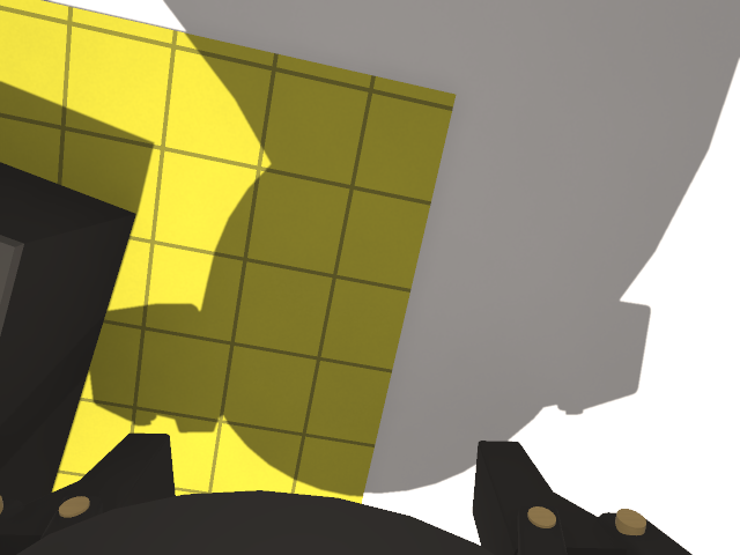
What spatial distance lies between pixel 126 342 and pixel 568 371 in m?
0.120

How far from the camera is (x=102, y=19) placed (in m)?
0.112

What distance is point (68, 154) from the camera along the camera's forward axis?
0.119 meters

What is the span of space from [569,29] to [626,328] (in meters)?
0.079

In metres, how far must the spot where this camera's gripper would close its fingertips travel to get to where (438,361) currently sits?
0.043

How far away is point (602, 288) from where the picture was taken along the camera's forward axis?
13.4cm

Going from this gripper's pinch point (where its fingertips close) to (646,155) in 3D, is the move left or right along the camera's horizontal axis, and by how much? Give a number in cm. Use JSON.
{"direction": "right", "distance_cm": 8.0}

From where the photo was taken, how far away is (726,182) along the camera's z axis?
0.421 feet

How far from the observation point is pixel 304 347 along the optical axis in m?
0.133

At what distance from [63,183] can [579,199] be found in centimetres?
12.8

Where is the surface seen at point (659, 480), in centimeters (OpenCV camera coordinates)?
(8.6, 6.1, 14.9)

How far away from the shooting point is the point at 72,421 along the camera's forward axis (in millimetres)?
133

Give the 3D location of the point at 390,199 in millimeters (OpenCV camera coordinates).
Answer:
(5, -19, 124)

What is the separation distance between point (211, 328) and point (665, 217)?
0.401ft

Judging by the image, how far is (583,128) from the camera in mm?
124

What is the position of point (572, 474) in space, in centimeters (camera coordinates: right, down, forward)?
(6.0, 5.8, 14.7)

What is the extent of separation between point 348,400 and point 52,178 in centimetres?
9.3

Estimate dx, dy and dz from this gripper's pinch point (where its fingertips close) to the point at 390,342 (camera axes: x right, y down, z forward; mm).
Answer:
(16, -27, 20)

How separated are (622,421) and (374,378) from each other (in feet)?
0.241

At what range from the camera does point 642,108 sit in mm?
123

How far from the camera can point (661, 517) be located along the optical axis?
0.152 meters
